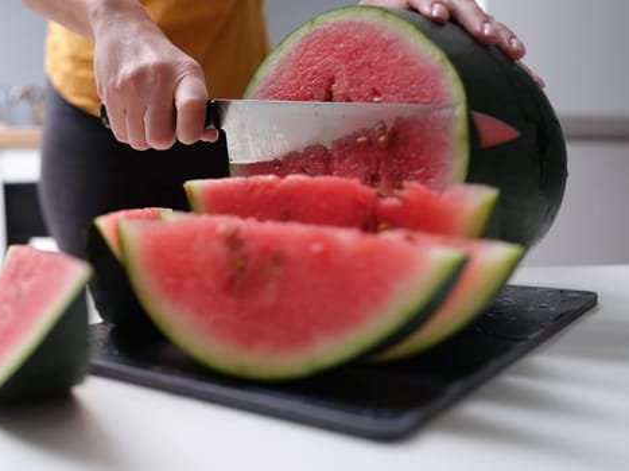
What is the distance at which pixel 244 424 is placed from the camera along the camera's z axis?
53cm

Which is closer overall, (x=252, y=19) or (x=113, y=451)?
(x=113, y=451)

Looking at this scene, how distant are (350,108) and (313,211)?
0.15 m

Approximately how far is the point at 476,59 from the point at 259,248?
13.9 inches

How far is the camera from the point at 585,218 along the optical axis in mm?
2125

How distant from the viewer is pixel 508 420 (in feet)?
1.77

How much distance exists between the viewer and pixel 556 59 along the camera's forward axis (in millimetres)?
2073

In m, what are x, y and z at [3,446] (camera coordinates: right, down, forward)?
(-0.20, 0.14, 0.49)

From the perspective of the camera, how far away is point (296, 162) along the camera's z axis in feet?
2.83

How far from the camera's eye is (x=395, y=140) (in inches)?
30.6

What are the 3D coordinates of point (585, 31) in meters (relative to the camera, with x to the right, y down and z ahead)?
(0.71, -0.53, 2.06)

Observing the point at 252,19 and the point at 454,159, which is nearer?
the point at 454,159

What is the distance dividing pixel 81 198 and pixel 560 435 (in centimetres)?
110

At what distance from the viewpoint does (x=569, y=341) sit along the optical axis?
0.75m

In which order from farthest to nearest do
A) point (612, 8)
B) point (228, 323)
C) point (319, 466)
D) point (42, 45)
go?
point (42, 45), point (612, 8), point (228, 323), point (319, 466)

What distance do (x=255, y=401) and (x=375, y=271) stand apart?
0.40 ft

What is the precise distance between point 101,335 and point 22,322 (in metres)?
0.18

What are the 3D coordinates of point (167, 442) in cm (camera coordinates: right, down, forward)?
(-10, 13, 50)

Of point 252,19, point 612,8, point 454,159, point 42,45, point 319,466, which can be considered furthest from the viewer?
point 42,45

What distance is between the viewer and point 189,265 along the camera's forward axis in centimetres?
58

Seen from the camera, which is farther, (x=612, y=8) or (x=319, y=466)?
(x=612, y=8)

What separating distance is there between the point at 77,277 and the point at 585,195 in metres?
1.85

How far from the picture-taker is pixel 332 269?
0.54 m
